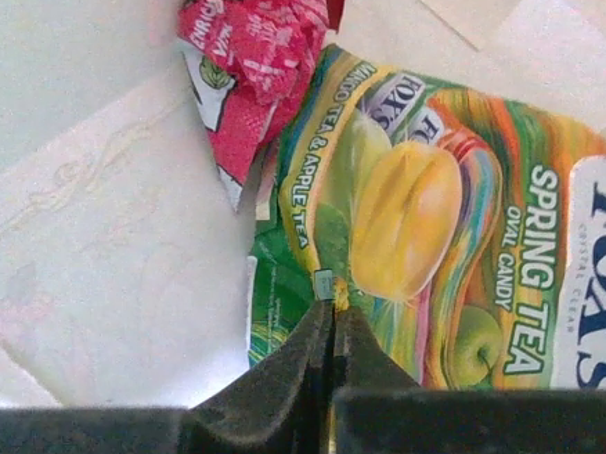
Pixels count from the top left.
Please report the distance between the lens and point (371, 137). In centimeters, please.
About 17.5 cm from the camera.
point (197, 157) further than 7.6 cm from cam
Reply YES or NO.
YES
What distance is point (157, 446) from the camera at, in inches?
I'd say 1.3 in.
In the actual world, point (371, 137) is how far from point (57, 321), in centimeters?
The distance is about 10.7 cm.
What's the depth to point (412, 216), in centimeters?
Depth: 16.2 cm.
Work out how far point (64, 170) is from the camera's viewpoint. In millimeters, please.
Around 174 mm.
